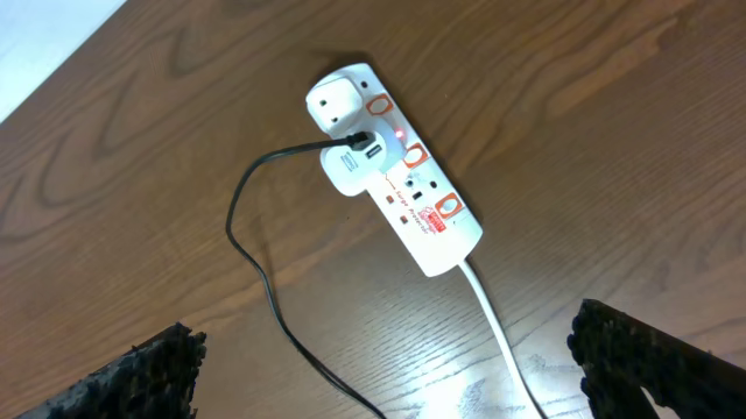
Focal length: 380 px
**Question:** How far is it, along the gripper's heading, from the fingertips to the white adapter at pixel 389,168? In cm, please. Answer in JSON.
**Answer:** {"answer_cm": 23.1}

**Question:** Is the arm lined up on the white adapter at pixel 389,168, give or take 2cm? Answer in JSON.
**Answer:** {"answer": false}

